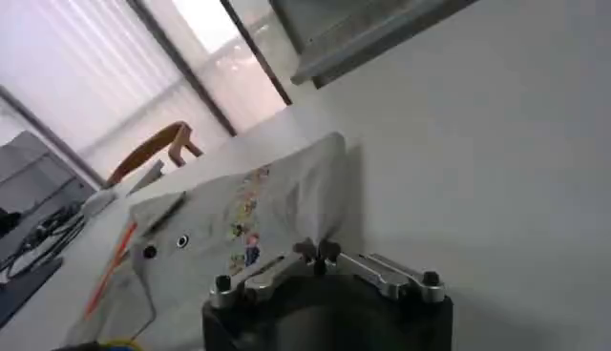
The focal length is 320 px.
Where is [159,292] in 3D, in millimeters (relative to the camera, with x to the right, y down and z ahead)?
(-146, 108, 307)

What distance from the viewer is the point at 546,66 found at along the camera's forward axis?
0.251 meters

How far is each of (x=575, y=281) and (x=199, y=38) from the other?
1.899m

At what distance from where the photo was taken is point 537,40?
288mm

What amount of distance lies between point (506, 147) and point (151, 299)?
330mm

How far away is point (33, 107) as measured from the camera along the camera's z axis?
2104mm

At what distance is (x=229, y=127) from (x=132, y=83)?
25.29 inches

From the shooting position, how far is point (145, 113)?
6.672 feet

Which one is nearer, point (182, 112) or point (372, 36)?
point (372, 36)

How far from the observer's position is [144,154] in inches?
74.77

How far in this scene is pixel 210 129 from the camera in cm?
203.4

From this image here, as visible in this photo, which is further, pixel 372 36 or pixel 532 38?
pixel 372 36

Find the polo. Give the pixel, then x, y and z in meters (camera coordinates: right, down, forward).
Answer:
(229, 238), at (-0.078, 0.056, 0.308)

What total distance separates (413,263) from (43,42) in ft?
8.010

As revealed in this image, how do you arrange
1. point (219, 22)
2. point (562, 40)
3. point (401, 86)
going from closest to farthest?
1. point (562, 40)
2. point (401, 86)
3. point (219, 22)

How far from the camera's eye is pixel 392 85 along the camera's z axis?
393 millimetres

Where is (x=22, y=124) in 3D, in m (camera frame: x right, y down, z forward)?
(-1.977, -0.394, 2.156)

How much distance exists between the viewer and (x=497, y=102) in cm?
25.0
